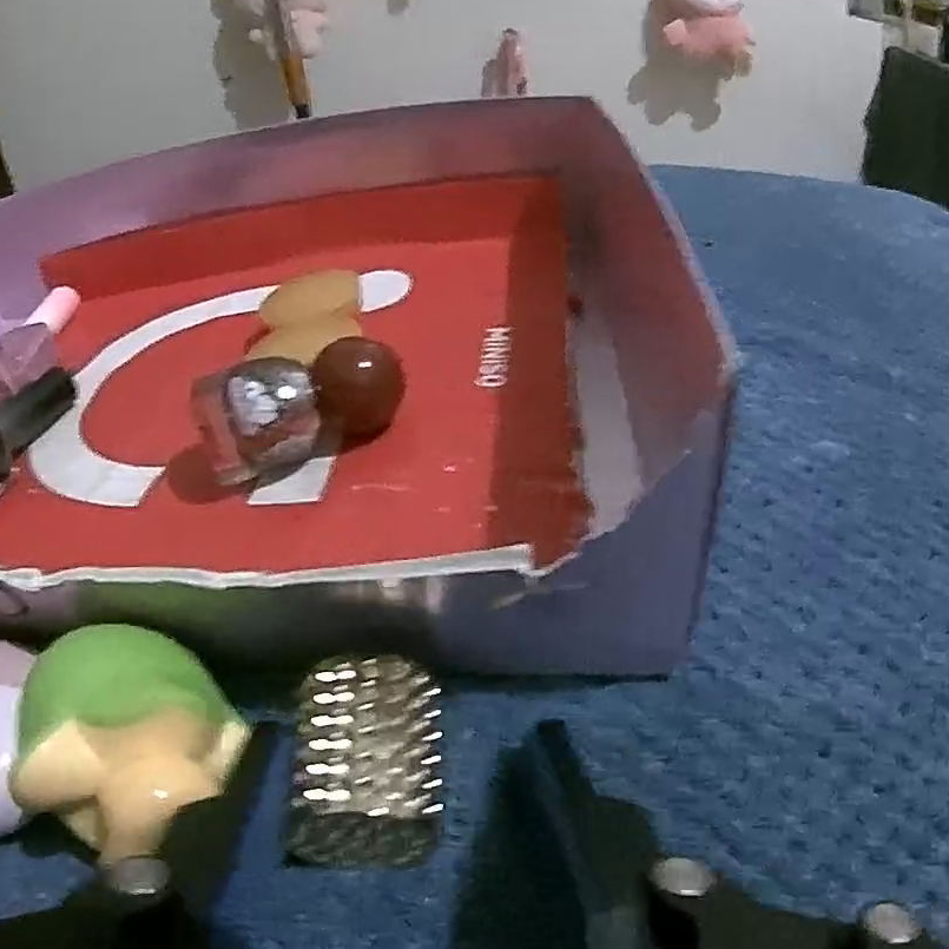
Starting at the middle of the photo, does the path to the lilac-walled tray at (169, 584) head away from or towards the right border?
[A] away from [B] towards

A

Would the lilac-walled tray at (169, 584) be right of centre in a horizontally flipped copy of this image?
[A] yes [B] no

A

